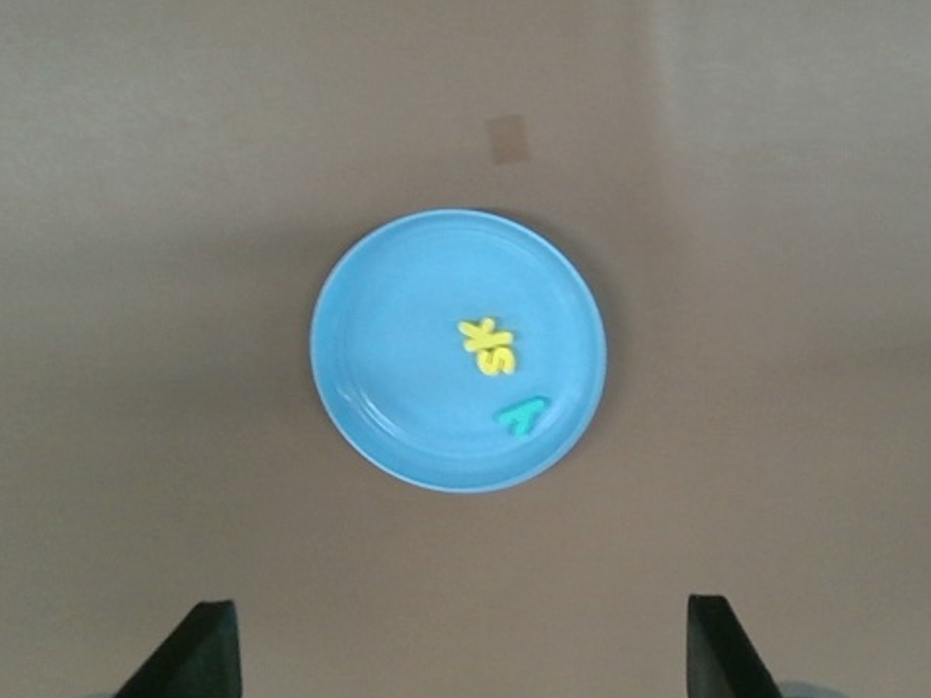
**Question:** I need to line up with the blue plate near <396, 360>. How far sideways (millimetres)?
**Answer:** Left by 74 millimetres.

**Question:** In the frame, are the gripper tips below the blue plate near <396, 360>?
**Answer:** Yes.

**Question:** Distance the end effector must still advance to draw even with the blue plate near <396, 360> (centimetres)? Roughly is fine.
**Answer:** ~37 centimetres.

